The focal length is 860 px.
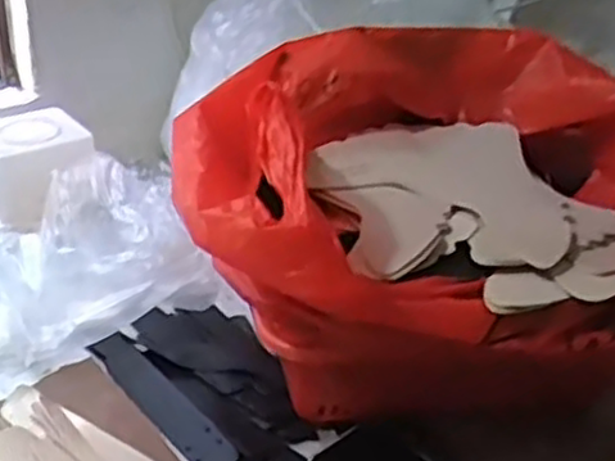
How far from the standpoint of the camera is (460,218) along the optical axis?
0.669m

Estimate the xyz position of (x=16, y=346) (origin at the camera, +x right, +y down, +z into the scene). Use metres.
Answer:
(-0.253, 0.100, 0.718)

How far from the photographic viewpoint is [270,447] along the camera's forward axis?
0.647 m

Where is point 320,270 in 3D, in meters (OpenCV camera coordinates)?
(0.006, 0.023, 0.499)

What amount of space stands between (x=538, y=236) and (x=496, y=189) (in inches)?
2.56

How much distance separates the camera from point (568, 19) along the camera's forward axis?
1235mm

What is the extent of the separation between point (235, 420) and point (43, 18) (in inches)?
20.79

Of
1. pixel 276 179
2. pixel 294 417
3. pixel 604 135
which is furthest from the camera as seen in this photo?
pixel 604 135

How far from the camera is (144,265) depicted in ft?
2.327

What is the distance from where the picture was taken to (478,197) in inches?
26.90

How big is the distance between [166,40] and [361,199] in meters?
0.459

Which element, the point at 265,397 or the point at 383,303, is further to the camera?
the point at 265,397

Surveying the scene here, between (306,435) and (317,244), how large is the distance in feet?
0.764

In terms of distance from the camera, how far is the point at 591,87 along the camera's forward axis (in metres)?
0.741

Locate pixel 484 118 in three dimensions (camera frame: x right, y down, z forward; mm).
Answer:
(150, -96, 804)

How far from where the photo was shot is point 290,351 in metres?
0.613

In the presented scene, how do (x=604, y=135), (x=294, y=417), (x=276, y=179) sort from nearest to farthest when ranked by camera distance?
(x=276, y=179)
(x=294, y=417)
(x=604, y=135)

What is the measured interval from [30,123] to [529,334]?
1.923 ft

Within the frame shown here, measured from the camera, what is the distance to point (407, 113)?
77.1 centimetres

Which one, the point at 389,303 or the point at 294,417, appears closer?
the point at 389,303

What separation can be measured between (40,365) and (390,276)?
34.5 centimetres

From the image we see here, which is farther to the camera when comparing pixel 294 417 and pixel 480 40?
pixel 480 40

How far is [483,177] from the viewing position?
0.708 metres
